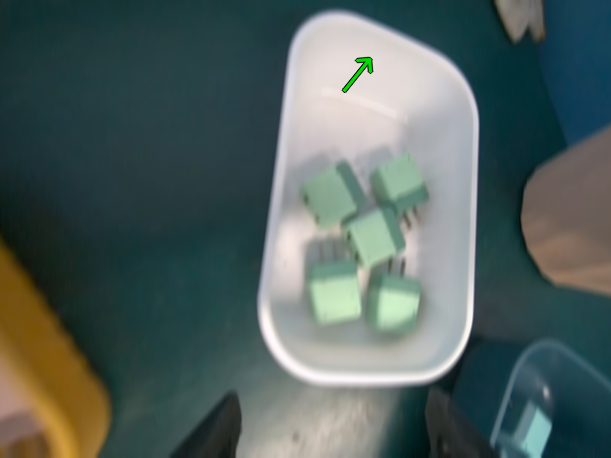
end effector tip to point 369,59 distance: 22.8 cm.
